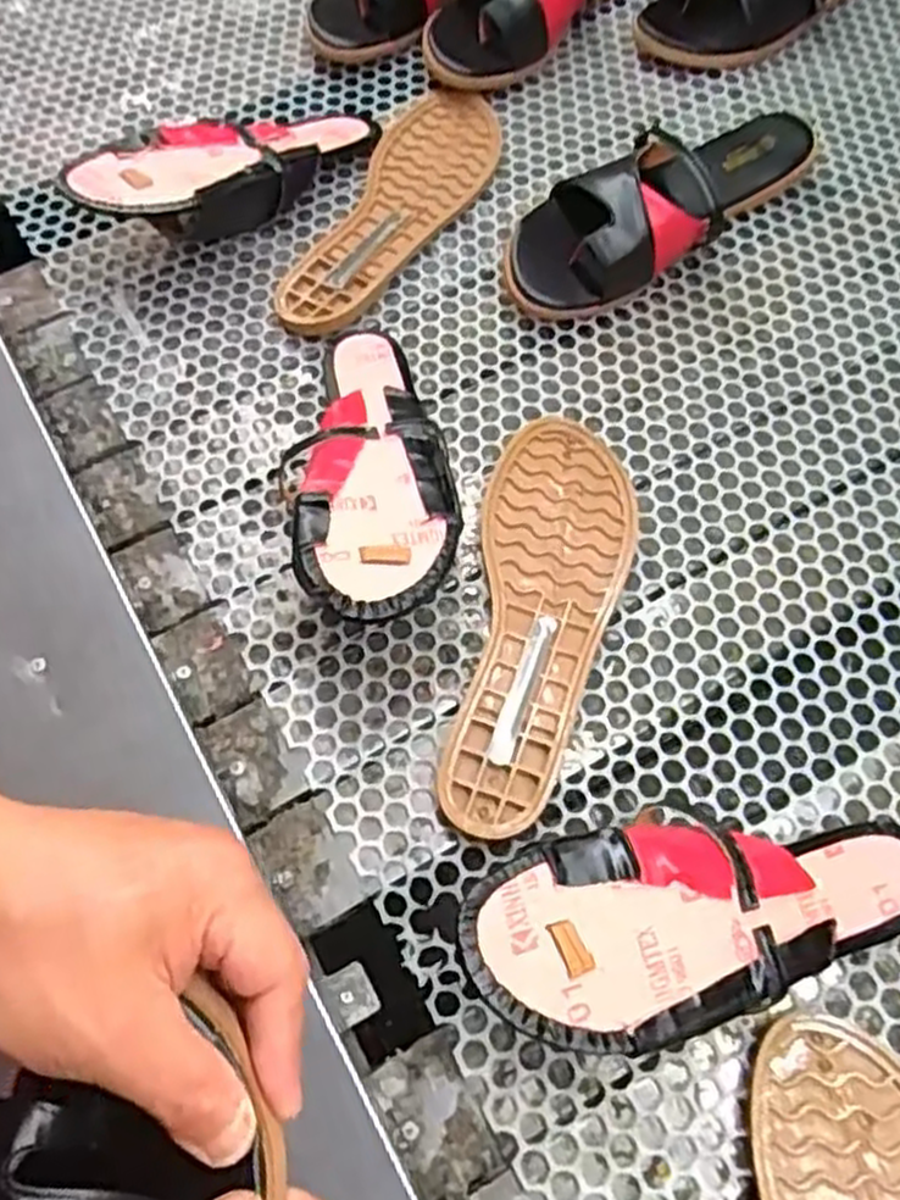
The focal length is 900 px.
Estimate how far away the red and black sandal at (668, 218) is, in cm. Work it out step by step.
Opposite edges: (509, 294), (800, 119)
Actual span ≈ 23.2 cm
Span in pixels = sqrt((800 - 509)^2 + (294 - 119)^2) = 340 px
Distance from the camera = focal length * actual span / span in pixels = 900 * 23.2 / 340 = 61.4 cm
